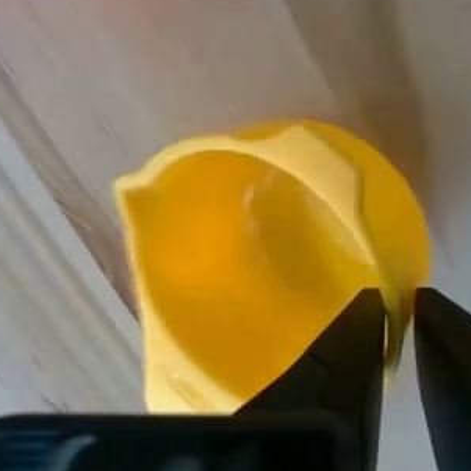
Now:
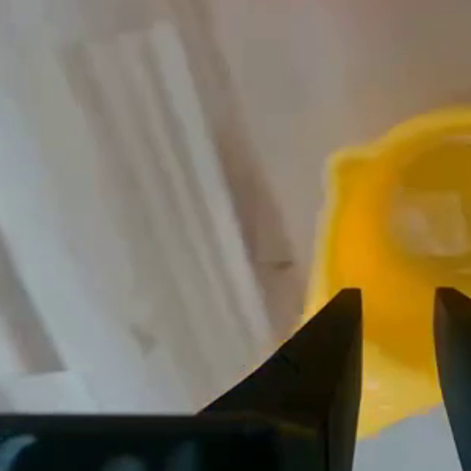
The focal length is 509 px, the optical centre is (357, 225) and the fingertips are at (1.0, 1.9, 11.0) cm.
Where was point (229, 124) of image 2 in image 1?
[66, 184]
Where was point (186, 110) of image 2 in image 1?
[24, 179]
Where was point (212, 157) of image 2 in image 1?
[61, 217]
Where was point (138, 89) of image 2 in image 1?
out of view
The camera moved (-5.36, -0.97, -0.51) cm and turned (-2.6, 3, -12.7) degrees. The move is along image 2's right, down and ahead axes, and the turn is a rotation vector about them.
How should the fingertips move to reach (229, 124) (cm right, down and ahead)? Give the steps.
Same point in image 1: (66, 184)
Lens distortion: small
Corrected for the turn = (66, 184) rotated by (2.6, -3, 12.7) degrees = (47, 91)
Parallax in x = 47 - 229 = -182 px
Pixels from centre = 47 - 357 = -310 px
Depth = (focal length · move right - pixels from centre · move ahead) / parallax = (509 · (-5.36) - (-310) · (-0.51)) / (-182) = (-2728.24 - 158.1) / (-182) = -2886.34 / (-182) = 15.9 cm
Right of the camera = (x - centre x) · depth / focal length = (229 - 357) · 15.9 / 509 = -4.0 cm
Down from the camera = (y - centre y) · depth / focal length = (124 - 225) · 15.9 / 509 = -3.2 cm
Offset = (right, down, depth) - fingertips = (-4.0, -3.2, 15.9) - (1.0, 1.9, 11.0) = (-5.0, -5.1, 4.9) cm
Is that point where the fingertips would close? no
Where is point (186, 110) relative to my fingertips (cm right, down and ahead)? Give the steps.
Same point in image 1: (24, 179)
Lens distortion: small
Corrected for the turn = (24, 179) rotated by (2.6, -3, 12.7) degrees = (4, 75)
Parallax in x = 4 - 186 = -182 px
Pixels from centre = 4 - 357 = -353 px
Depth = (focal length · move right - pixels from centre · move ahead) / parallax = (509 · (-5.36) - (-353) · (-0.51)) / (-182) = (-2728.24 - 180.03) / (-182) = -2908.27 / (-182) = 16.0 cm
Right of the camera = (x - centre x) · depth / focal length = (186 - 357) · 16.0 / 509 = -5.4 cm
Down from the camera = (y - centre y) · depth / focal length = (110 - 225) · 16.0 / 509 = -3.6 cm
Offset = (right, down, depth) - fingertips = (-5.4, -3.6, 16.0) - (1.0, 1.9, 11.0) = (-6.4, -5.5, 5.0) cm
Is that point where the fingertips would close? no
